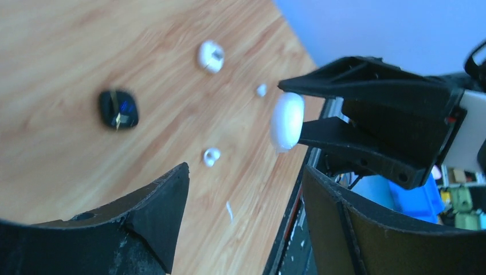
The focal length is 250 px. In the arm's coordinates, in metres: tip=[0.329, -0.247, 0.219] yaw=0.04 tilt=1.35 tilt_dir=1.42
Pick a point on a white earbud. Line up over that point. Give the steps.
White earbud: at (287, 117)
Where the gripper would land: (132, 203)
Error right in the image ≈ 0.036 m
Error up in the image ≈ 0.044 m
Image right, in the arm's axes = (cos(yaw), sin(yaw)) = (cos(0.04), sin(0.04)) = (0.999, 0.040)
Image up, in the arm's axes = (-sin(yaw), cos(yaw)) = (-0.040, 0.999)
Move = error right × image right + error up × image up = 0.036 × (0.999, 0.040) + 0.044 × (-0.040, 0.999) = (0.034, 0.045) m
New position = tip + move = (0.329, -0.247) + (0.034, 0.045) = (0.363, -0.202) m
Distance to move = √(0.034² + 0.045²) = 0.056 m
Lined up to begin with (within 0.02 m)? 0.056 ≥ 0.02, so no
